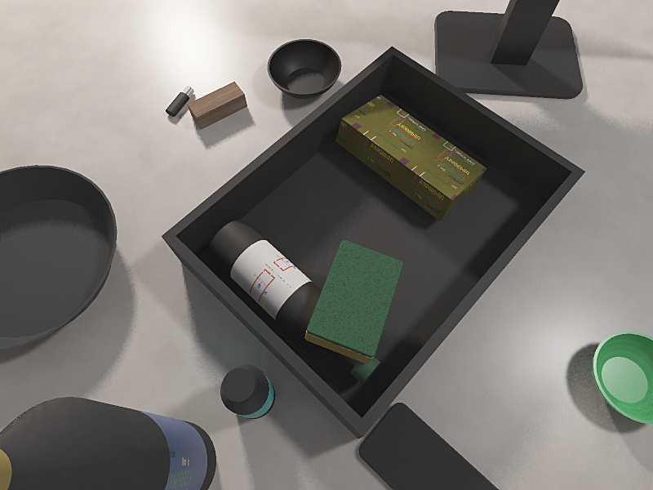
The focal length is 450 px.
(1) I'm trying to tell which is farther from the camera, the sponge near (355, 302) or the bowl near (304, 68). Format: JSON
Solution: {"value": "bowl"}
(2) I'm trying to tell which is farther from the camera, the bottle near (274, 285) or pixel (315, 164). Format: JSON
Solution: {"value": "pixel (315, 164)"}
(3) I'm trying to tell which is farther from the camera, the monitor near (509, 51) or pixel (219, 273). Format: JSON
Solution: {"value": "monitor near (509, 51)"}
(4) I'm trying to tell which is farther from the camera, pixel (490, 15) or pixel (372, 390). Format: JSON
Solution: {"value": "pixel (490, 15)"}
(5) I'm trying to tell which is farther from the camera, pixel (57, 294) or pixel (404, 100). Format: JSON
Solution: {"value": "pixel (404, 100)"}
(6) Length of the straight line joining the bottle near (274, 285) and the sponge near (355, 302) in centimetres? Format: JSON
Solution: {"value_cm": 9.3}
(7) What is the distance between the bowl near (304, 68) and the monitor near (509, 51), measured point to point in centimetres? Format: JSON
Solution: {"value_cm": 30.9}
